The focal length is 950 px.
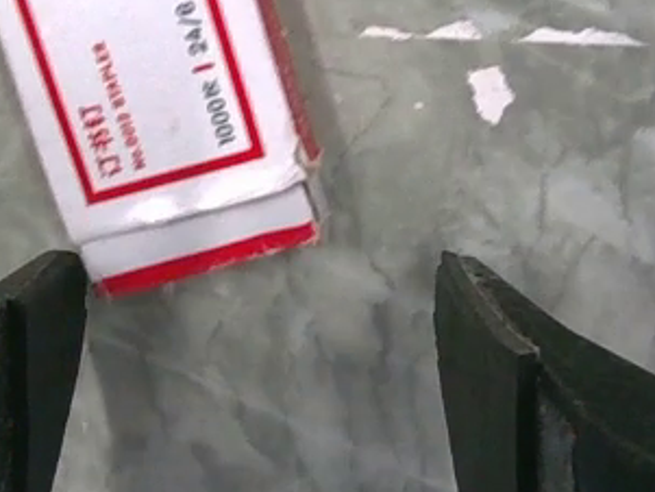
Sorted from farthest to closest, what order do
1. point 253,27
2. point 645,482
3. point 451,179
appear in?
point 451,179 → point 253,27 → point 645,482

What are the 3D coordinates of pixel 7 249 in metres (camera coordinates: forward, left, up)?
(0.154, 0.053, 0.000)

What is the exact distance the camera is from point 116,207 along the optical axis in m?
0.135

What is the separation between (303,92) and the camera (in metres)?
0.145

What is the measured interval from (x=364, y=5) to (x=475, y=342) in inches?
2.19

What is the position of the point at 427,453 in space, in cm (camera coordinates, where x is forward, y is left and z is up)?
(16.6, -1.7, -3.5)

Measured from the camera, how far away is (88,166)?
0.437 ft

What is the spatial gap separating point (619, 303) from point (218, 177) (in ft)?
0.227

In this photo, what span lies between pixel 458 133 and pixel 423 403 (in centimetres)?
4.7

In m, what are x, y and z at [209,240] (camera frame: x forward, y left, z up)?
(0.138, 0.017, 0.001)

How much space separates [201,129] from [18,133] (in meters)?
0.035

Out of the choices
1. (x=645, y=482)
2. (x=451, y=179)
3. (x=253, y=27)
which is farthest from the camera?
(x=451, y=179)

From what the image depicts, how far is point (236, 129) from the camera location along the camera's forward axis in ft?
0.430

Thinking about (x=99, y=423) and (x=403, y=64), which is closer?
(x=403, y=64)

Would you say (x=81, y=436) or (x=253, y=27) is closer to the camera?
(x=253, y=27)

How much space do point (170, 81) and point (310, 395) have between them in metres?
0.061

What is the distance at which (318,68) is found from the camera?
14.4 centimetres

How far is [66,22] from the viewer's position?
0.414ft

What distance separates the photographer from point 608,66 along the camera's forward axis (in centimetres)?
14.3

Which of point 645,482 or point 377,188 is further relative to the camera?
point 377,188

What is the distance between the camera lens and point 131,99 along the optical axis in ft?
0.426

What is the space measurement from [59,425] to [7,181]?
0.135ft

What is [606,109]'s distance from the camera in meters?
0.146
